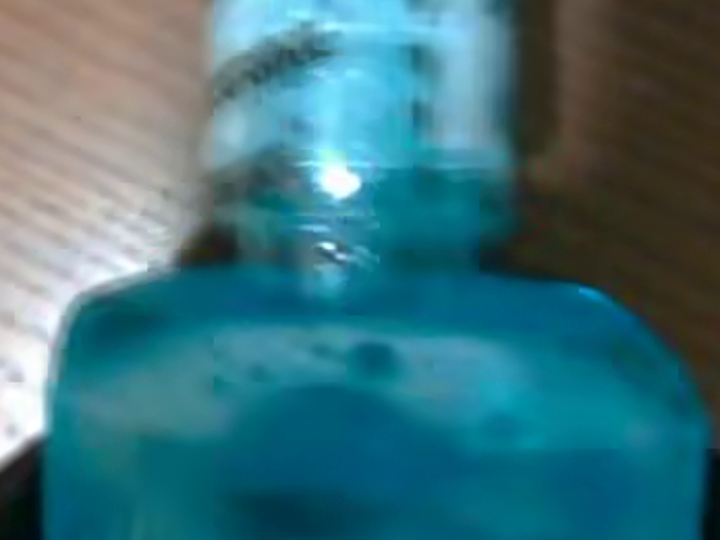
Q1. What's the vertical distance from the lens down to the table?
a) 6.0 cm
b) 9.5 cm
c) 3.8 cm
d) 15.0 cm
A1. b

